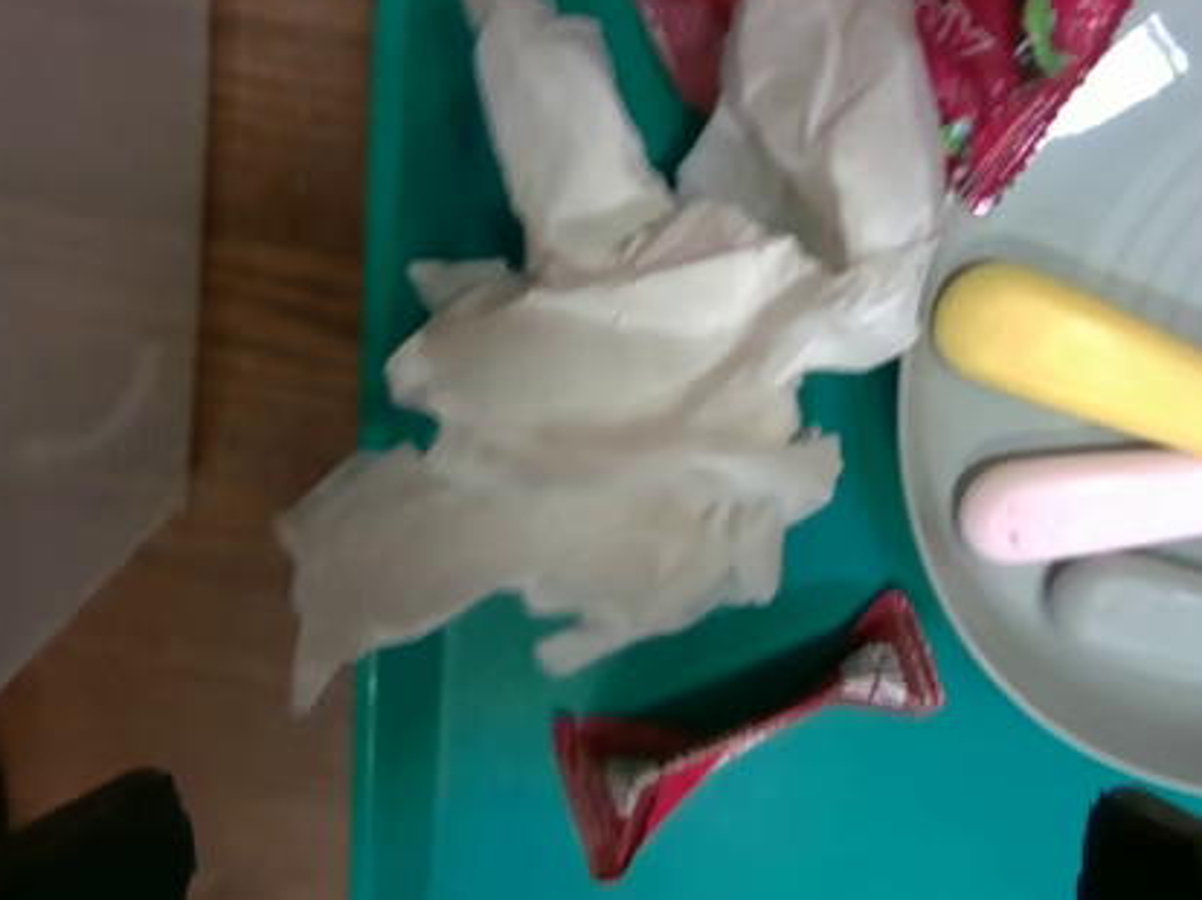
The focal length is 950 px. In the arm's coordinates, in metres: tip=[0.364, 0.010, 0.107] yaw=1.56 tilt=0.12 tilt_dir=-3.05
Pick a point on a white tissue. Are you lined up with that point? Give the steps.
White tissue: at (614, 483)
Spot straight below the gripper: (637, 567)
Error right in the image ≈ -0.004 m
Error up in the image ≈ 0.016 m
Image right, in the arm's axes = (cos(yaw), sin(yaw)) = (cos(1.56), sin(1.56)) = (0.011, 1.000)
Image up, in the arm's axes = (-sin(yaw), cos(yaw)) = (-1.000, 0.011)
Move = error right × image right + error up × image up = -0.004 × (0.011, 1.000) + 0.016 × (-1.000, 0.011) = (-0.016, -0.004) m
Target = tip + move = (0.364, 0.010) + (-0.016, -0.004) = (0.348, 0.006) m
Length of the move = √((-0.016)² + (-0.004)²) = 0.016 m
Lined up (within 0.02 m)? 0.016 < 0.02, so yes
